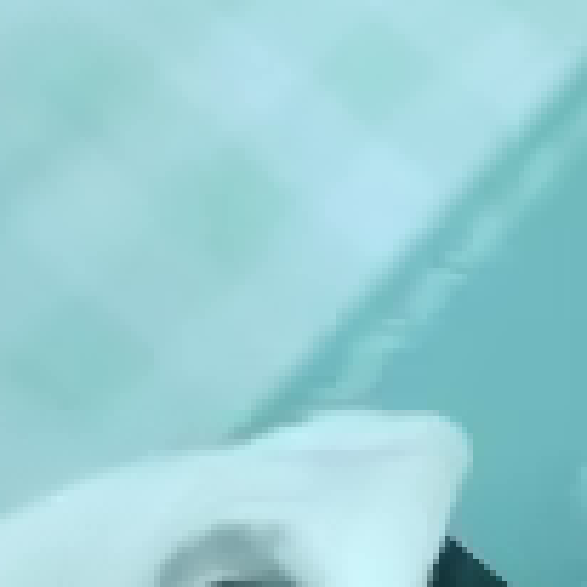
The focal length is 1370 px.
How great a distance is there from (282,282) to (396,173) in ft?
0.20

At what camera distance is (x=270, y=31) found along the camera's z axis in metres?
0.53

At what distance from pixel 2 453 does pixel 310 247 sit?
0.13 m

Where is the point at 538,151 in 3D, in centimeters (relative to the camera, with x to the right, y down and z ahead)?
(9.5, -5.5, 52.7)

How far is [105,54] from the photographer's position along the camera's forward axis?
518mm

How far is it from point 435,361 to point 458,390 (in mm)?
13

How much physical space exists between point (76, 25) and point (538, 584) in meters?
0.27

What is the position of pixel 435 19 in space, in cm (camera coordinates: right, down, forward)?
(5.6, -10.8, 54.0)

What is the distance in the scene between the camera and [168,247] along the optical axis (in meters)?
0.49

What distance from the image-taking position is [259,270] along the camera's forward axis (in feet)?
1.63

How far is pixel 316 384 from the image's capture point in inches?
19.10

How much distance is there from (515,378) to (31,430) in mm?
172

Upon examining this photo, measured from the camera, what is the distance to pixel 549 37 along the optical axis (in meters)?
0.54

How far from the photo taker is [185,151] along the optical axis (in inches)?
20.01

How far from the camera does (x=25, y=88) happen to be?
510 millimetres

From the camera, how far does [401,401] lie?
0.49 meters

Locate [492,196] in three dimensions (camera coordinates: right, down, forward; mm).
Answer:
(76, -37, 519)

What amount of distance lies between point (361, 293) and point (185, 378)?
72mm
